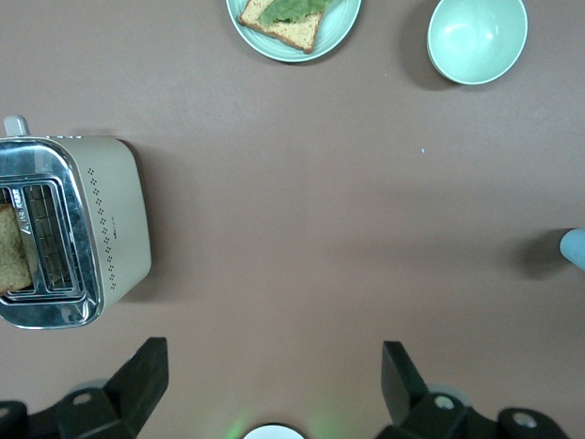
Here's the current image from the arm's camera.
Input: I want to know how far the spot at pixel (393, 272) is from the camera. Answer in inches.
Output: Somewhere near 25.0in.
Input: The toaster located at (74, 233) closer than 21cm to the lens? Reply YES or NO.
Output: NO
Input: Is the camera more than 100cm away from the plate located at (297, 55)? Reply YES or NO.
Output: NO
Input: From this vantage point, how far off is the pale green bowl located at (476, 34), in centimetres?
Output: Depth: 53.7cm.
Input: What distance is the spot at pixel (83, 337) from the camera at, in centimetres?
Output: Somewhere near 69.0cm.
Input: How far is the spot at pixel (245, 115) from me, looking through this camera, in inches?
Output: Roughly 23.2in.
